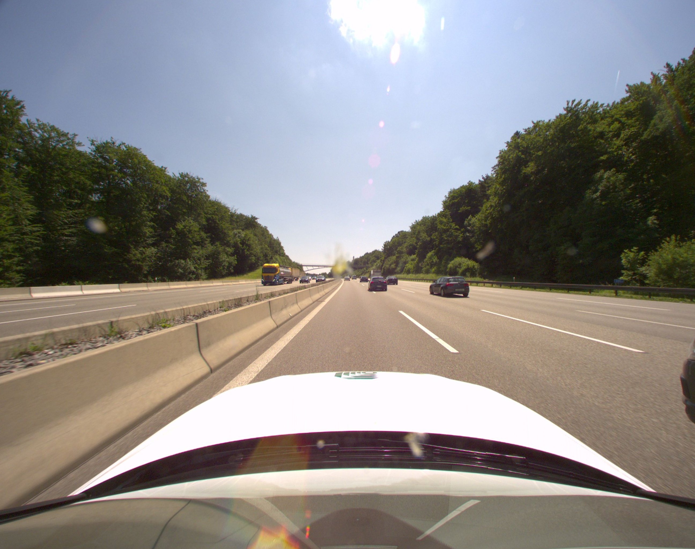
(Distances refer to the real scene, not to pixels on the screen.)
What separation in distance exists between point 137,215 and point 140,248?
6.47 meters

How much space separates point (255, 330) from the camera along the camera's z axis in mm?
6208

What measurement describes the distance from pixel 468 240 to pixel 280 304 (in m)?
66.6

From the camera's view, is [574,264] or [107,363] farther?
[574,264]

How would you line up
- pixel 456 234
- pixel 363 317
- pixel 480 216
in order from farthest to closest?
pixel 456 234
pixel 480 216
pixel 363 317

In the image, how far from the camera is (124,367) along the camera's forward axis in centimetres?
279

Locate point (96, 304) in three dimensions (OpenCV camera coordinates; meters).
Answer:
(-6.59, 0.81, 6.70)

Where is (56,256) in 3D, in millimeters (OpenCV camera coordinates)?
(-6649, -375, 5844)

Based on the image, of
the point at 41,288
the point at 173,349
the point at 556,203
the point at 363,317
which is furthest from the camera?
the point at 556,203

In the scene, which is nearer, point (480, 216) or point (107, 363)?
point (107, 363)

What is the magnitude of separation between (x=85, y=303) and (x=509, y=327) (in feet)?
36.3

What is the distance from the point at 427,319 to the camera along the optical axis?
8914 mm

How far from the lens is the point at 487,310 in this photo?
426 inches

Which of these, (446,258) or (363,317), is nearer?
(363,317)

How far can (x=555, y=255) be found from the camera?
121ft

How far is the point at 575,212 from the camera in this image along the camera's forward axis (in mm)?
33986

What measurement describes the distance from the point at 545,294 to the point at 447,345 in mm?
19005

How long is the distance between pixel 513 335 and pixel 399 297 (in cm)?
1172

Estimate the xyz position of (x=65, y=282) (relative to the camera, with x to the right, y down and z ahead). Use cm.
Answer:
(-660, 21, 598)

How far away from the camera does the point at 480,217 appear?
185ft

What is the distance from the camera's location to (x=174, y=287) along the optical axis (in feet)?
112

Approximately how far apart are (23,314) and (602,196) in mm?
45241

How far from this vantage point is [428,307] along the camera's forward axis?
12.1m
